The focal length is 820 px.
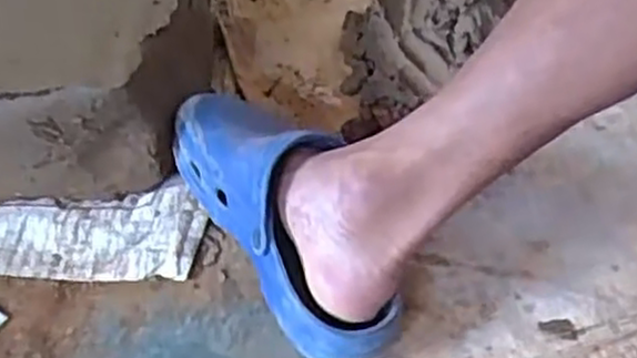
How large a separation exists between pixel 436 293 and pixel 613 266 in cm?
13.7

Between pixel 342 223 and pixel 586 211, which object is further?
pixel 586 211

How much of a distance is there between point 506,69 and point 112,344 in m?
0.354

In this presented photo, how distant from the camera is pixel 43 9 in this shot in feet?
2.232

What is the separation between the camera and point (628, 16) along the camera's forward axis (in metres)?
0.496

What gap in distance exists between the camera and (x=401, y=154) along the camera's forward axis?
558 millimetres

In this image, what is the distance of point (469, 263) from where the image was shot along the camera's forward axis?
2.151ft

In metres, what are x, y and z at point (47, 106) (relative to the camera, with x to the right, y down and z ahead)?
(-0.211, -0.056, 0.624)

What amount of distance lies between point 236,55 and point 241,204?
0.988ft

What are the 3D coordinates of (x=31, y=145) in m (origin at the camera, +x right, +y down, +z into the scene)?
(-0.233, -0.027, 0.655)

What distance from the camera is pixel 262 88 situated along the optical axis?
83.9 centimetres

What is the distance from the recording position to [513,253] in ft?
2.156

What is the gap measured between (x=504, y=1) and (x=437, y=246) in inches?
9.35

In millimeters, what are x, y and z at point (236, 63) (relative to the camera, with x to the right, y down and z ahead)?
(-87, -123, 859)

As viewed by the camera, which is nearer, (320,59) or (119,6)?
(119,6)

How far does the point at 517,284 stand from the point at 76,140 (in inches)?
14.35

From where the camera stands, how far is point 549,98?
52.3 cm

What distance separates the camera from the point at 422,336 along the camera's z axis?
61.2 cm

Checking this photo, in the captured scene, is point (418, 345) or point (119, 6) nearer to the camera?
point (418, 345)

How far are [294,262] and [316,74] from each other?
0.945ft

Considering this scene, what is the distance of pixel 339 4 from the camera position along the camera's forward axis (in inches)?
36.50

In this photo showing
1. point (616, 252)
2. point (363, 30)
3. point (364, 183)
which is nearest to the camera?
point (364, 183)

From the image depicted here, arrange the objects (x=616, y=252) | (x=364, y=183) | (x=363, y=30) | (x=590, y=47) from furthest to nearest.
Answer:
(x=363, y=30) → (x=616, y=252) → (x=364, y=183) → (x=590, y=47)
